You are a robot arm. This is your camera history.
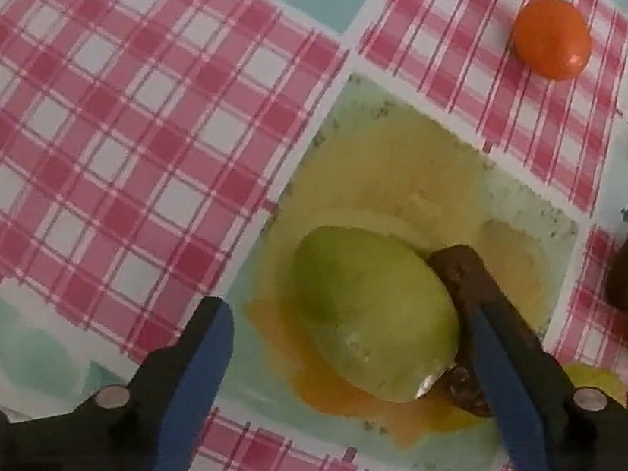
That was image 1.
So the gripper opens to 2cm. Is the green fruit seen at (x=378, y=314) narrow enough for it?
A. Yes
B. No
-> B
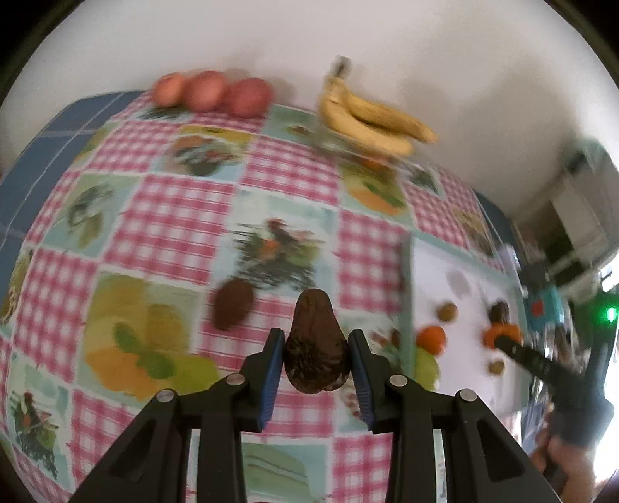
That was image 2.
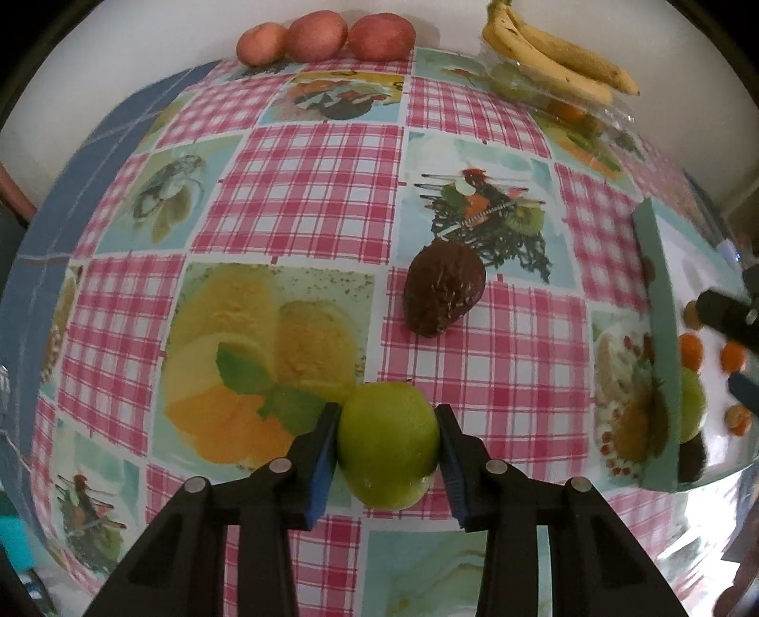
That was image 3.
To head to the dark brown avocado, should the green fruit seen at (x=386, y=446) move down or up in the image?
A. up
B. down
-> A
